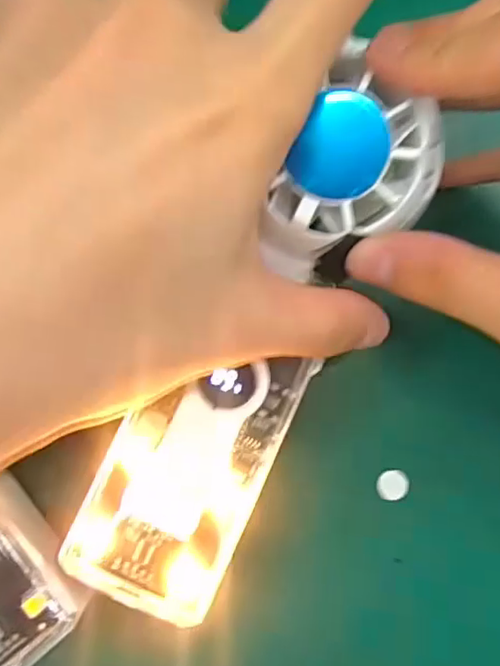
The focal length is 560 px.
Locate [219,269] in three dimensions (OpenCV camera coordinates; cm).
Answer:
(-0.6, -1.3, 11.8)

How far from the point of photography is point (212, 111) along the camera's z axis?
10.1 cm

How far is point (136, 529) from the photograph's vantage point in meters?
0.16

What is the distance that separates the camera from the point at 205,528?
0.517ft

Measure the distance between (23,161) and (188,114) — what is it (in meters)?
0.03

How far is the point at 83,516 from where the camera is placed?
0.520 feet

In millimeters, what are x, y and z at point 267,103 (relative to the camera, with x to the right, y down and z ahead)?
(3, -45, 109)

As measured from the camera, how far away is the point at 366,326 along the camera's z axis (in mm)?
155

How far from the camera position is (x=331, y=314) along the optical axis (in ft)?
0.47

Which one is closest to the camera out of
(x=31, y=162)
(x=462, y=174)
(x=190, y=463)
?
(x=31, y=162)

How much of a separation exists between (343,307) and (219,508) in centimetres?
6.7

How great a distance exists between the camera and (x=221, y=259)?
117 mm

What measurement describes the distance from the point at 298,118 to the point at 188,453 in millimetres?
94

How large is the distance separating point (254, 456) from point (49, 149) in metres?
0.10

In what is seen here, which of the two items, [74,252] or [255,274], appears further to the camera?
[255,274]

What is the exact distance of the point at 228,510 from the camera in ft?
0.52

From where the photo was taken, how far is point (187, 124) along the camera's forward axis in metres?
0.10

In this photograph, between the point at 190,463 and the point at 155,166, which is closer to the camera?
the point at 155,166

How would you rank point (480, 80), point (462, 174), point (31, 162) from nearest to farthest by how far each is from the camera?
1. point (31, 162)
2. point (480, 80)
3. point (462, 174)

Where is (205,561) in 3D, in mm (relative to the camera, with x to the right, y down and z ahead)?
(-13, 64, 157)

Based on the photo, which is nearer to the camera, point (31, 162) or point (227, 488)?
point (31, 162)

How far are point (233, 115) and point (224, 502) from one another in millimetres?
105
